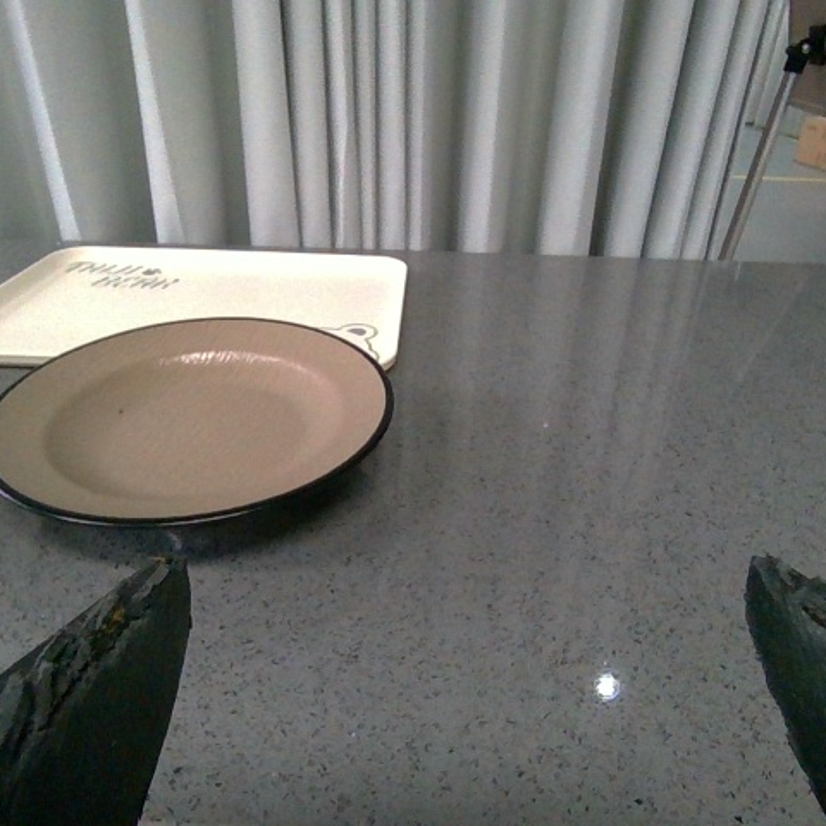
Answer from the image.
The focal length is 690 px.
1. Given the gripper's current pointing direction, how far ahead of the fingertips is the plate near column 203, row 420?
28.9 cm.
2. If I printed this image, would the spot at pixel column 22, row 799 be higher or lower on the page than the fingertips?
Lower.
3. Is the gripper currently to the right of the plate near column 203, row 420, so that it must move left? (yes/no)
Yes.
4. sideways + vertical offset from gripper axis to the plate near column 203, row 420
12.9 cm to the left, 14.1 cm down.
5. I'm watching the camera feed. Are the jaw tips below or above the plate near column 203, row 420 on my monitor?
Below.
